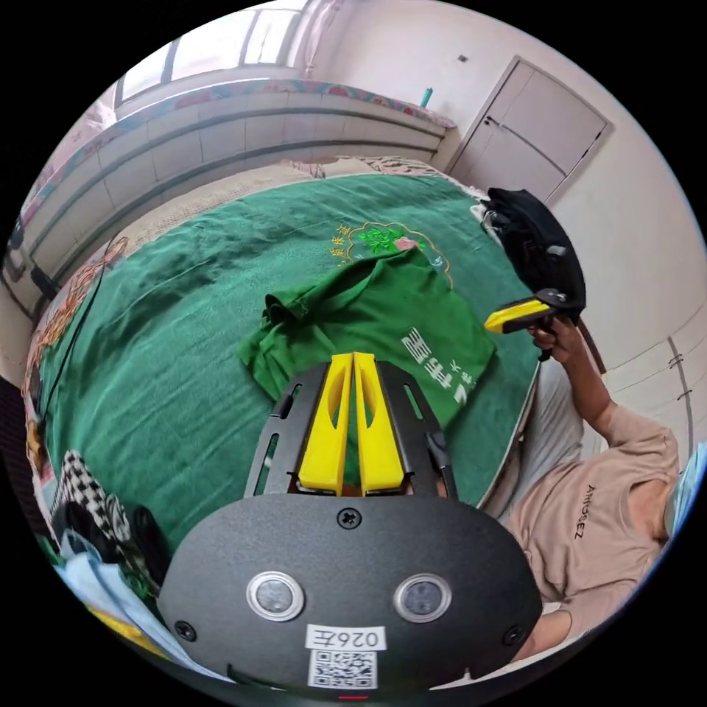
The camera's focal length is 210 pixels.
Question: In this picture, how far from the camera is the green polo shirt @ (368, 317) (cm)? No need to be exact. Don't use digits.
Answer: thirty-five centimetres

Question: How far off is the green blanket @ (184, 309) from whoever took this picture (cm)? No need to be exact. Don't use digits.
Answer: thirty centimetres

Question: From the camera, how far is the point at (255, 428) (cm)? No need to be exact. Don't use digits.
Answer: twenty-seven centimetres

